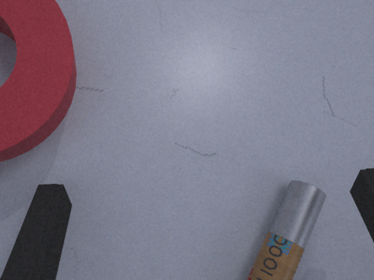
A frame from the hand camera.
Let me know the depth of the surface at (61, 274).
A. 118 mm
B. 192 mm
A.
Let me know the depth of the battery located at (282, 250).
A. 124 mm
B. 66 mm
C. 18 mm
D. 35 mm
A.
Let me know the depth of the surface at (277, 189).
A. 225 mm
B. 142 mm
B.
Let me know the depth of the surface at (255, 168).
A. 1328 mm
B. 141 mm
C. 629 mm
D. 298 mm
B.
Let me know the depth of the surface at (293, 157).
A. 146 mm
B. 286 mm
A.
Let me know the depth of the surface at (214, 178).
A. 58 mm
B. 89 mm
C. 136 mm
C.
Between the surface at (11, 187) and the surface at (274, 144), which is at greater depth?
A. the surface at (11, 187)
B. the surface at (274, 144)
B.
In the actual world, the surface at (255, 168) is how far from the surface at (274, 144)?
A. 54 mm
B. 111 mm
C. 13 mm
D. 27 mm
C.
